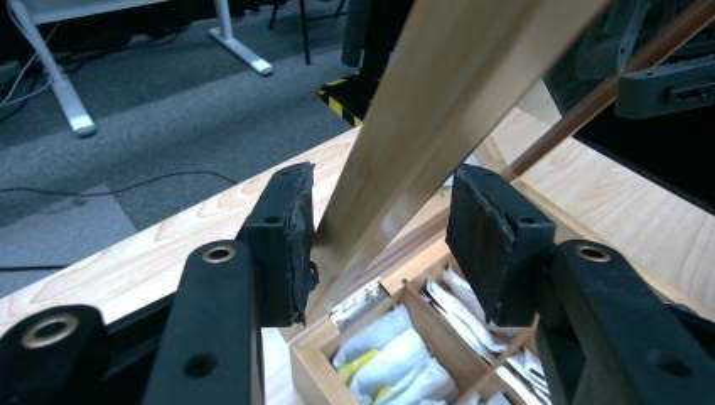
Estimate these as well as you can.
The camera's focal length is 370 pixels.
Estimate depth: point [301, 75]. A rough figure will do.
Approximately 176 cm.
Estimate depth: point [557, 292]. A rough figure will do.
Approximately 7 cm.
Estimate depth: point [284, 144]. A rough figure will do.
Approximately 143 cm.
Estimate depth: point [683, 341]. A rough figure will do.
Approximately 5 cm.
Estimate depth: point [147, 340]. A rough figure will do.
Approximately 7 cm.
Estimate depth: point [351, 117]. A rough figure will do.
Approximately 149 cm.
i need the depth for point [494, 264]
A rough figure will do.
Approximately 8 cm.
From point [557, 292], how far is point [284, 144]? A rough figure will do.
Approximately 142 cm.
